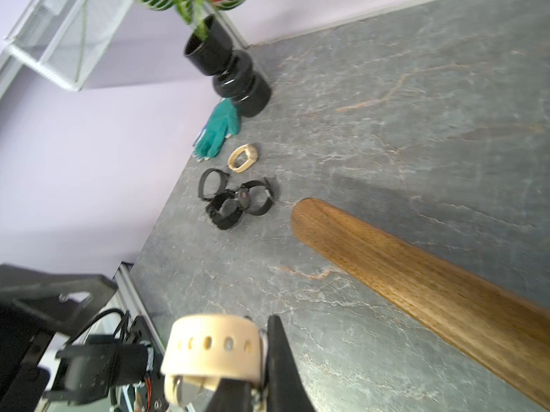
The depth of the point at <310, 102> is 0.446 m.
From where the picture was taken, the point at <55, 119> is about 0.453 m away.
Given the point at <439, 93> and the point at <189, 187>, the farther one from the lens is the point at <189, 187>.
The camera's distance to the point at <194, 395> comes out to 0.081 m.
